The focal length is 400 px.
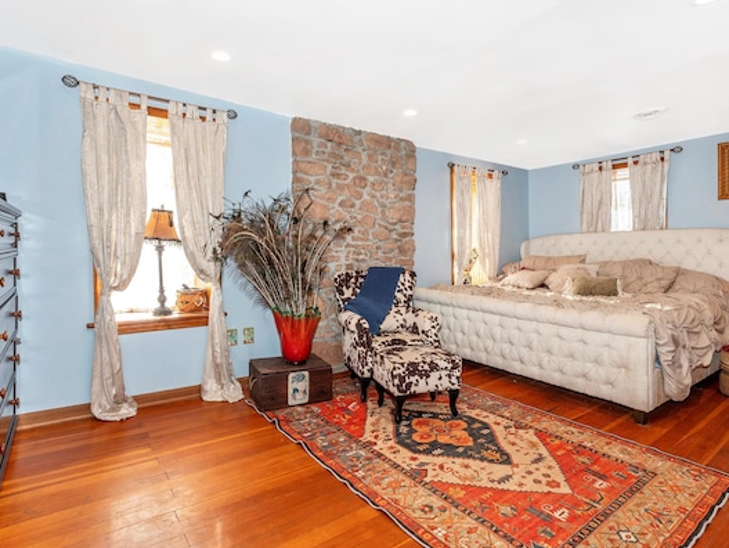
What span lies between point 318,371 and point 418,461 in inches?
43.6

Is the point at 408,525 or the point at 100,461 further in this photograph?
the point at 100,461

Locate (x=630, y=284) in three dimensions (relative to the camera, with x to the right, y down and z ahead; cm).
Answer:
(272, 10, 425)

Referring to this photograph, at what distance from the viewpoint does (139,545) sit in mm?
1564

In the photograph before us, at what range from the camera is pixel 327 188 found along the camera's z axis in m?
3.80

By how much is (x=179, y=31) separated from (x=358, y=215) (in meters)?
2.23

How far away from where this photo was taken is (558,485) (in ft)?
6.70

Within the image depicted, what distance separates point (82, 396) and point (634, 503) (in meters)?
3.30

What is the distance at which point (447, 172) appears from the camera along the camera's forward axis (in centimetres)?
495

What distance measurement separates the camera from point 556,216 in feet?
18.6

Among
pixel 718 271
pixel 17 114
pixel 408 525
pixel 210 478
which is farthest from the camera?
pixel 718 271

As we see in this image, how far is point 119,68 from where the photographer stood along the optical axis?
8.65ft

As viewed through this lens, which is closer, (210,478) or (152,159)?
(210,478)

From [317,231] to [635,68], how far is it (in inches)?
105

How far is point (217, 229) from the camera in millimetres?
3153

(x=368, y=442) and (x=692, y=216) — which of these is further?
(x=692, y=216)

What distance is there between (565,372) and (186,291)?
3063 millimetres

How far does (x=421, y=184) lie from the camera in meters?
4.66

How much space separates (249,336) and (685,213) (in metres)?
4.84

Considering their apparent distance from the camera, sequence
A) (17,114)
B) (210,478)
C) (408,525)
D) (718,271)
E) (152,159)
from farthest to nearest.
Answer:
(718,271) → (152,159) → (17,114) → (210,478) → (408,525)

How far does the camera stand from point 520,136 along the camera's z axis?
4.35 meters

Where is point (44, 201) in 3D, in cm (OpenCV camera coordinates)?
(-212, -48, 254)

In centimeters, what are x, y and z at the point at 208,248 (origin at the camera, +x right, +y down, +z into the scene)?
(-125, -21, 311)
